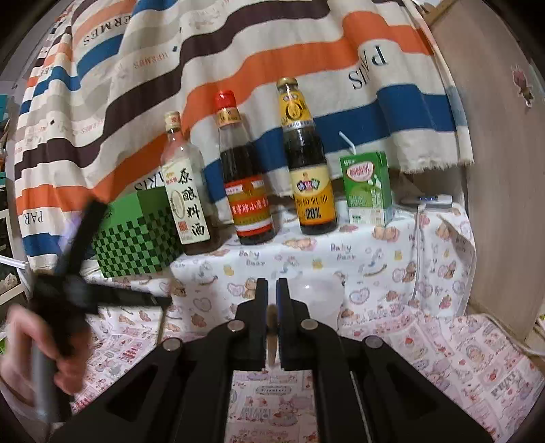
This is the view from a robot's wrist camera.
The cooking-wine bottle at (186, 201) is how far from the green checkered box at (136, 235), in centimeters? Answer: 10.0cm
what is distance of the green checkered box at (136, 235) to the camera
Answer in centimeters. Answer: 28.2cm
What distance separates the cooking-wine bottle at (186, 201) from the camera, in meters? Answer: 0.315m
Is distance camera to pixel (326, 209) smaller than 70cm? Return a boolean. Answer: True
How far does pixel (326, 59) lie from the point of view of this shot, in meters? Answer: 0.257m
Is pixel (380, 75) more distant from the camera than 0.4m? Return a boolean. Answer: False
